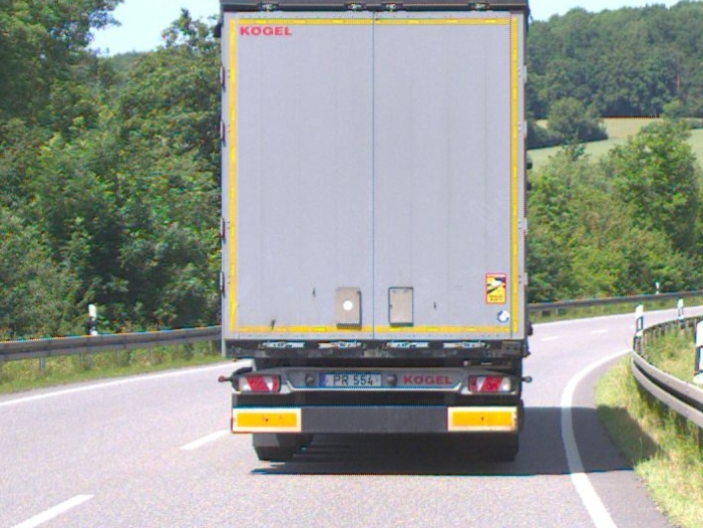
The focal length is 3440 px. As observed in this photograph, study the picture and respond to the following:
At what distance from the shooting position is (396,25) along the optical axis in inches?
1086

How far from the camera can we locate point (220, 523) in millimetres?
22548

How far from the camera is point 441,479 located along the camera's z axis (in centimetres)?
2776

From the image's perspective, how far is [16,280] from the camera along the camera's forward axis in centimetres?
6699

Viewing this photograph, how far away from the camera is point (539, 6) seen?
27.5 meters

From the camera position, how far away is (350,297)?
90.6ft

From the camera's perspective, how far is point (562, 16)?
27623 mm

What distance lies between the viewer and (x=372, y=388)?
90.7 ft
